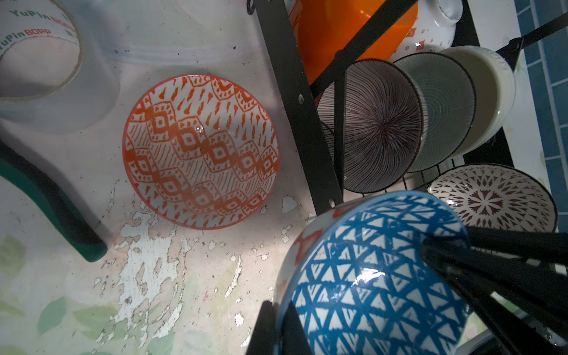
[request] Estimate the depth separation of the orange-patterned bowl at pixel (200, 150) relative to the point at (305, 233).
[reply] Depth difference is 10.9 centimetres.
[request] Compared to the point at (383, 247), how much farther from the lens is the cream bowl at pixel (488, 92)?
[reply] I'd say 5.4 centimetres.
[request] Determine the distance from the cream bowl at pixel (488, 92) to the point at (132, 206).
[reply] ~35.3 centimetres
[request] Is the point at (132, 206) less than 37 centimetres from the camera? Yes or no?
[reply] Yes
